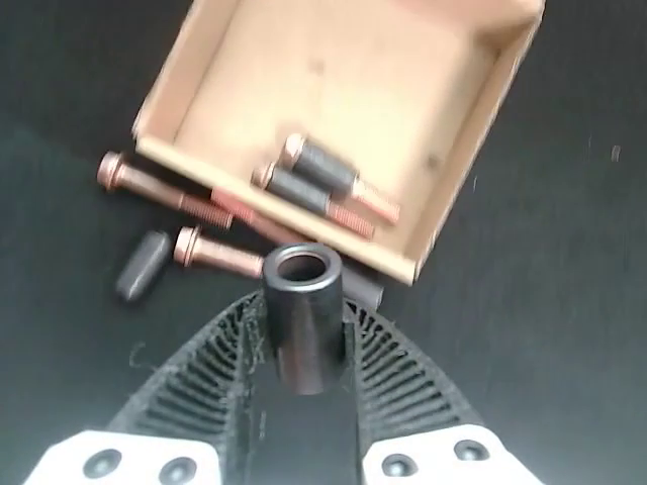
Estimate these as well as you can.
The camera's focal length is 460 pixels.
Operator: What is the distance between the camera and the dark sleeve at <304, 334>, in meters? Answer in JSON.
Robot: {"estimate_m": 0.11}
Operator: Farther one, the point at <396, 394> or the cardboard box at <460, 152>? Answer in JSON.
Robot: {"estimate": "cardboard box at <460, 152>"}
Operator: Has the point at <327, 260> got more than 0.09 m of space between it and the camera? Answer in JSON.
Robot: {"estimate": true}
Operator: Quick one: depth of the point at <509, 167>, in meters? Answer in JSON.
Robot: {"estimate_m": 0.28}
